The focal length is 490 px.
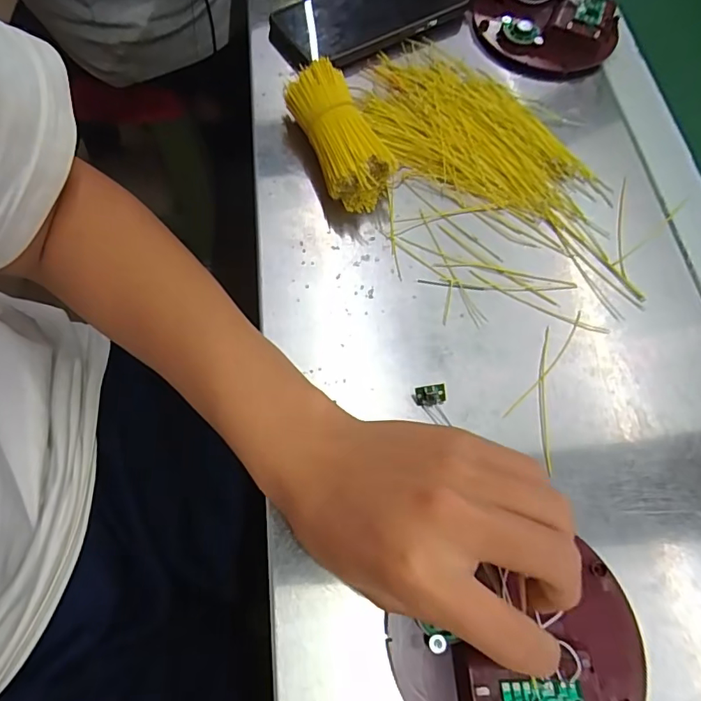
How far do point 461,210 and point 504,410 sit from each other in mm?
147

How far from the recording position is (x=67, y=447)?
33.7 cm

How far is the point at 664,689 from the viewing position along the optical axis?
26.5 cm

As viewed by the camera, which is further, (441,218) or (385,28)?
(385,28)

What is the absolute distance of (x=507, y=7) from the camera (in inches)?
17.12

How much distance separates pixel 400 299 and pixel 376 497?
15.3 cm

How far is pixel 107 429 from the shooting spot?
357mm

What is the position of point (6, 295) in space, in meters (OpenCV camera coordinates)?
(-0.306, -0.049, 0.395)

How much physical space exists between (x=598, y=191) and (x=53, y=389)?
16.88 inches

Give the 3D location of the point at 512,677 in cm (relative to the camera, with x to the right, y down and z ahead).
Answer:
(7.0, 14.7, 23.5)

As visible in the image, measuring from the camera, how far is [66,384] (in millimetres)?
352

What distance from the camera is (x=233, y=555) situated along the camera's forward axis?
1.299 feet

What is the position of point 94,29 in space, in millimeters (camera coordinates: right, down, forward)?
(-352, -440, 616)

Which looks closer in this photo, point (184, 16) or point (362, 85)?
point (362, 85)

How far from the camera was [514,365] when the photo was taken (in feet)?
1.048

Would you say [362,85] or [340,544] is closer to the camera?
[340,544]

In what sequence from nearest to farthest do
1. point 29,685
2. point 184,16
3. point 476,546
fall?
point 476,546 → point 29,685 → point 184,16

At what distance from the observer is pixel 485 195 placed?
36.4 centimetres

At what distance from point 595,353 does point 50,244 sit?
348 millimetres

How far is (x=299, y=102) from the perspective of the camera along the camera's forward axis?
1.132ft

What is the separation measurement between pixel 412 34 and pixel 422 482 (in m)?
0.383

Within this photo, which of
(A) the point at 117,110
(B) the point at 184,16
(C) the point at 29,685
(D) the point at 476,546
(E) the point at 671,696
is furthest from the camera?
(A) the point at 117,110

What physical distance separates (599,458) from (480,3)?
1.292 ft
